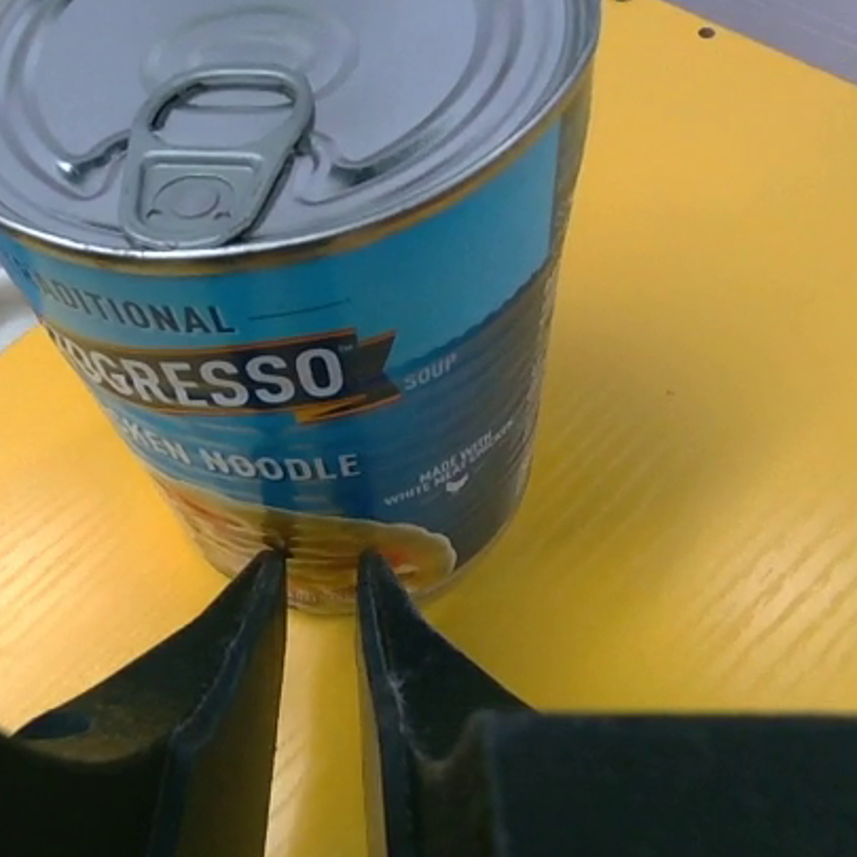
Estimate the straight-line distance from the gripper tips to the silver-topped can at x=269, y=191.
About 3.3 inches.
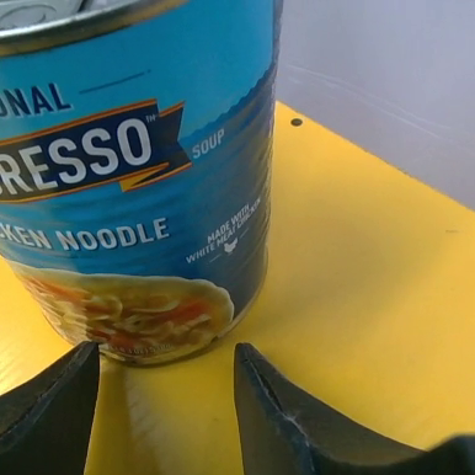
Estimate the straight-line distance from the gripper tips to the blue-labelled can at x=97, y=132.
About 3.4 inches.
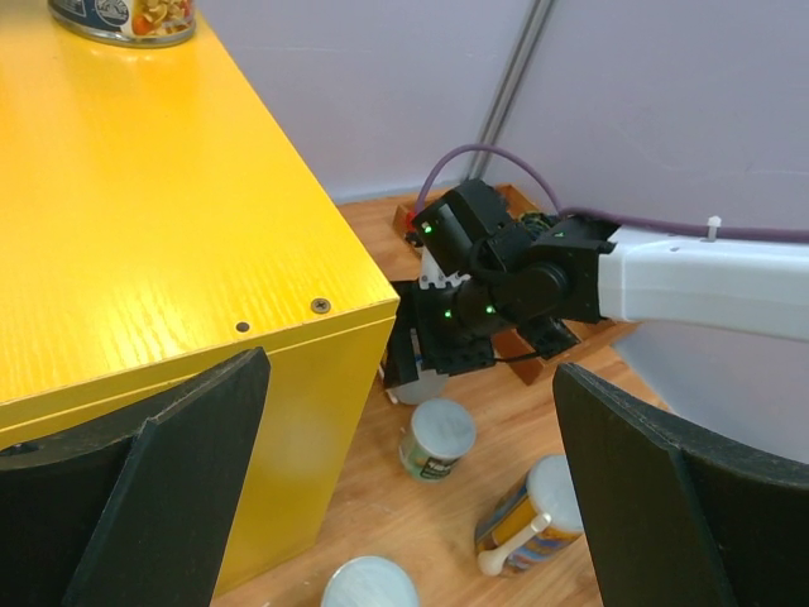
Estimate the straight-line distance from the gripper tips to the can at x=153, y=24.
About 11.5 inches.
